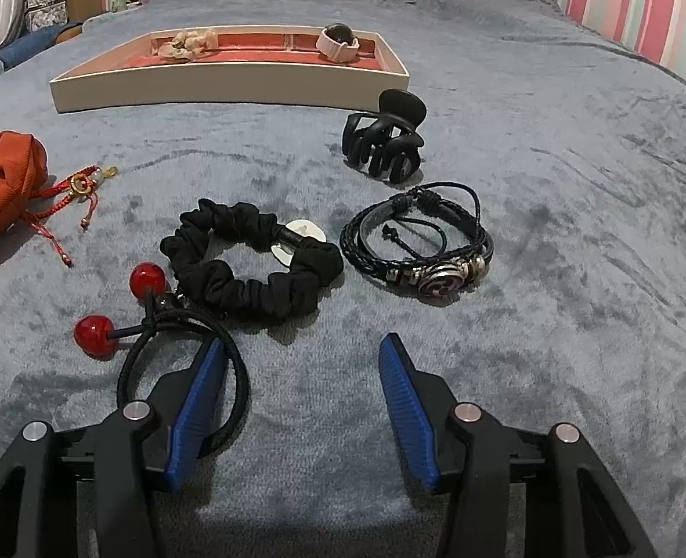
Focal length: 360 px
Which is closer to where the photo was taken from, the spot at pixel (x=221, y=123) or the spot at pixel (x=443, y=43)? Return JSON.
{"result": "spot at pixel (x=221, y=123)"}

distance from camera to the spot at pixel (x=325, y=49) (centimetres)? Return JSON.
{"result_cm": 35.3}

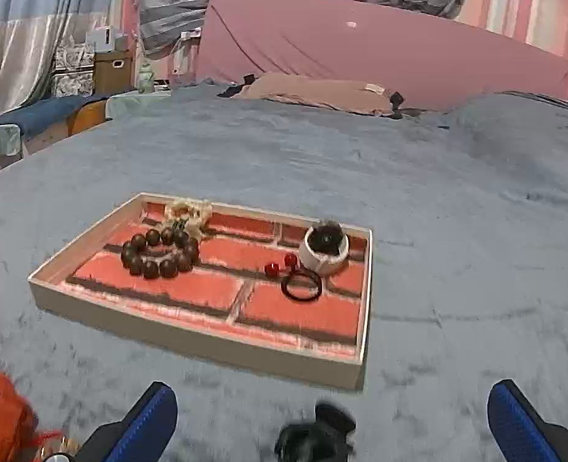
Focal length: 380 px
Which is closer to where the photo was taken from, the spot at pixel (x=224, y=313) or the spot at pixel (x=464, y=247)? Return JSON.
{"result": "spot at pixel (x=224, y=313)"}

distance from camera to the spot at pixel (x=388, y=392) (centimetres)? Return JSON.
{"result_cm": 28.1}

